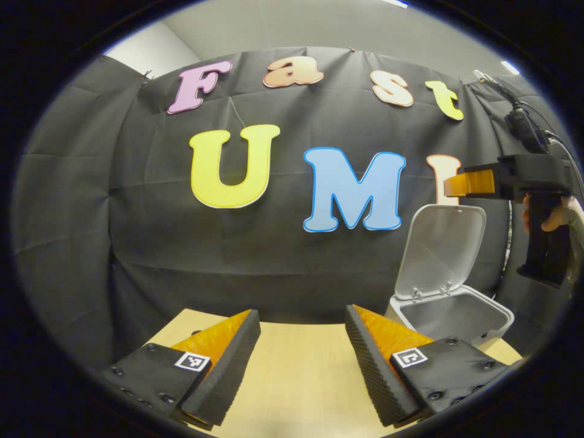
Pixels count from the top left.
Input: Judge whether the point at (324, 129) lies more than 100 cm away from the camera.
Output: no
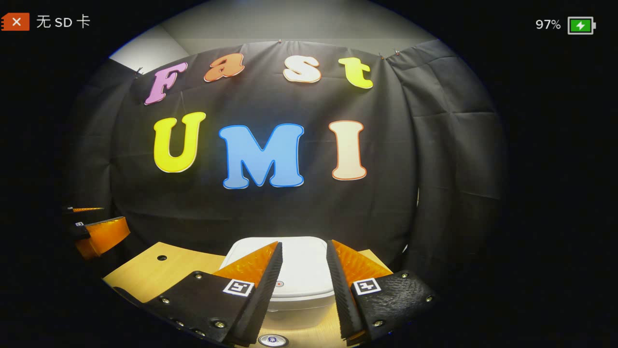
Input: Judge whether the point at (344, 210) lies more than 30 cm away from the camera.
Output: yes
